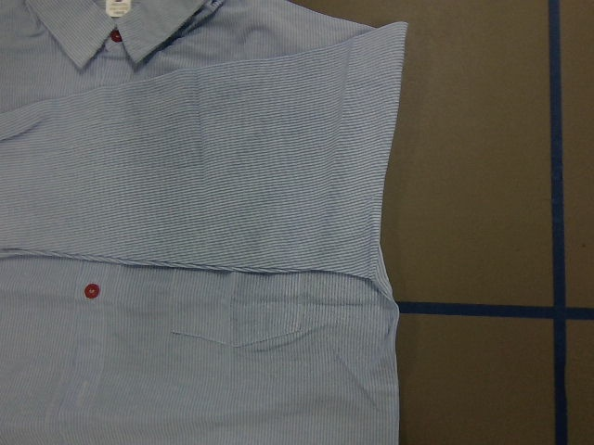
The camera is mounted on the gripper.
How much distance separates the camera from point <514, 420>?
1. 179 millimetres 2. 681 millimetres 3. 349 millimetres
3
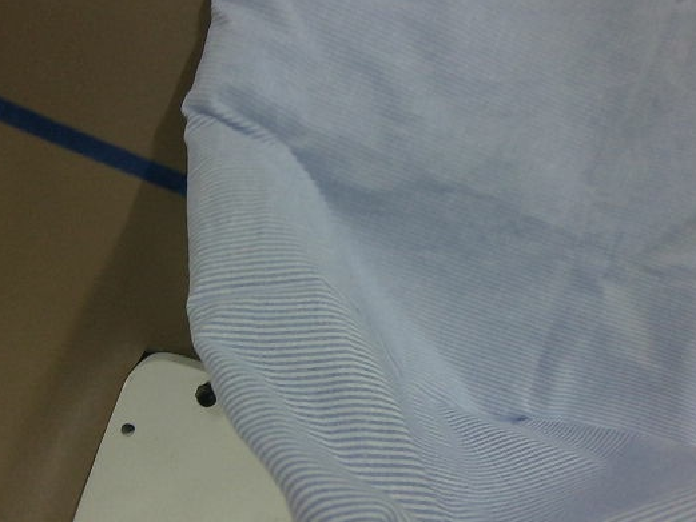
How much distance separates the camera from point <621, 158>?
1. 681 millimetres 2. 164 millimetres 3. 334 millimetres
3
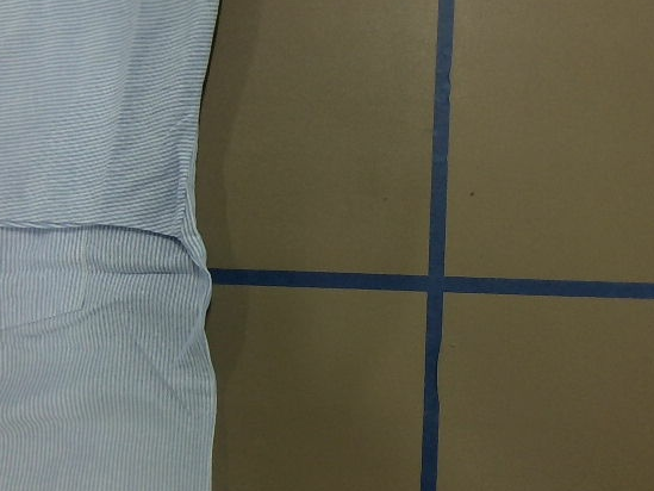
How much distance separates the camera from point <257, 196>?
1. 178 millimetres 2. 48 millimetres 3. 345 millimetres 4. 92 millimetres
3
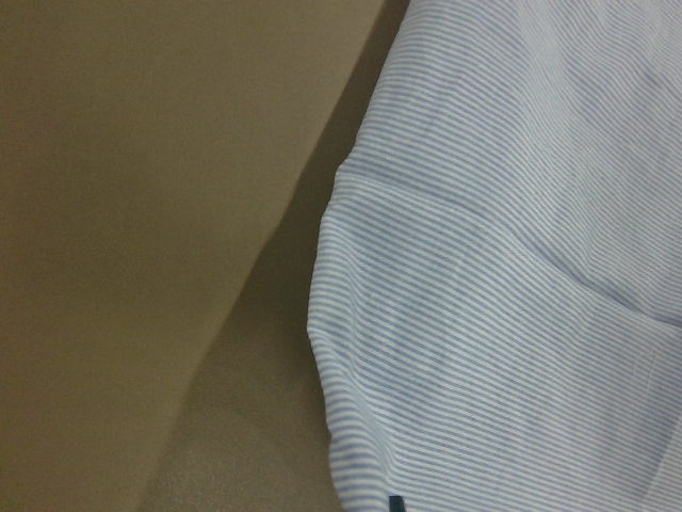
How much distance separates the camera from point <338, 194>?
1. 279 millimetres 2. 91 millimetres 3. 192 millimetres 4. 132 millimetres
3
